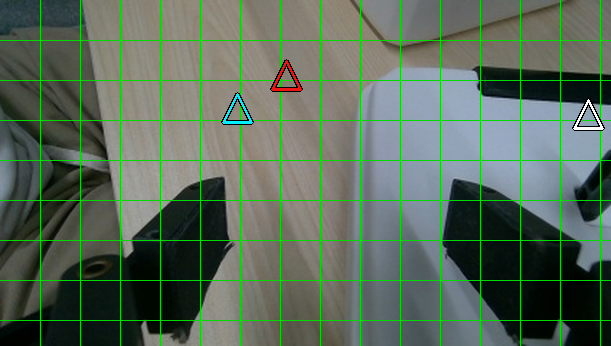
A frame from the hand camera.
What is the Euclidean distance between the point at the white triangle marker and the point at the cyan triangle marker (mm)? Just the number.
173
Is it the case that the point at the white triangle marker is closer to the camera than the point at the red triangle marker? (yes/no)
Yes.
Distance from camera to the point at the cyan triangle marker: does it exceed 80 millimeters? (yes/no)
Yes.
